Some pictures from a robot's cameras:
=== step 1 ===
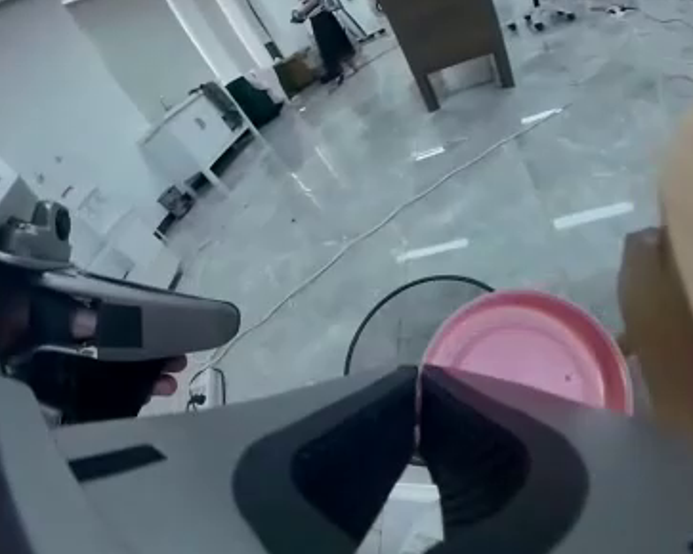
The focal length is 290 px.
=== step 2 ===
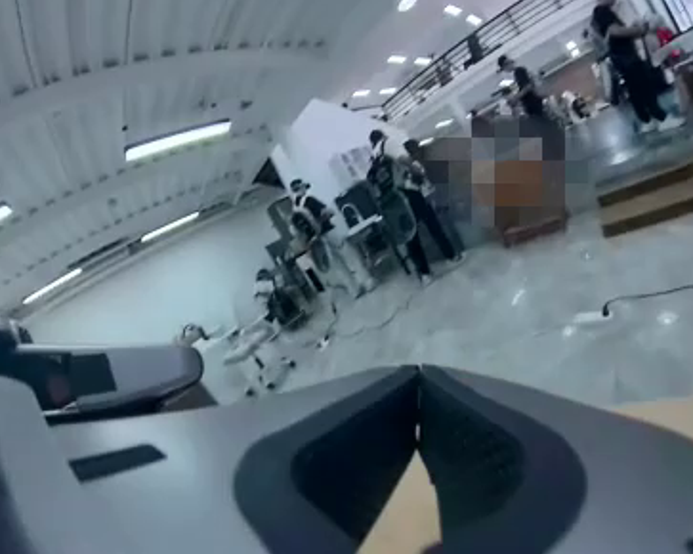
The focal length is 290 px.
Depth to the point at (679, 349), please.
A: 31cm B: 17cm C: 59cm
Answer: C: 59cm
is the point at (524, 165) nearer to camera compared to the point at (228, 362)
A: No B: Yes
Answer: B: Yes
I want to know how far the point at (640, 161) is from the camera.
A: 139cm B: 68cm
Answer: A: 139cm
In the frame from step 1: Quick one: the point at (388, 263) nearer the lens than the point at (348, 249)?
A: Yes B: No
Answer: A: Yes
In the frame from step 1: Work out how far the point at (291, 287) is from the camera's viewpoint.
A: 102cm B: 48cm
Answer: A: 102cm
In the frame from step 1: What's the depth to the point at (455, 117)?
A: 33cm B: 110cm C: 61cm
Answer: B: 110cm
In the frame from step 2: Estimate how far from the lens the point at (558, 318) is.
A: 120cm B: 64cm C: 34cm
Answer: A: 120cm
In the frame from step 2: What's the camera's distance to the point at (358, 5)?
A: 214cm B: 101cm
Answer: A: 214cm
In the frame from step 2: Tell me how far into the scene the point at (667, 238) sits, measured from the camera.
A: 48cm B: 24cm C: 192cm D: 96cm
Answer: D: 96cm
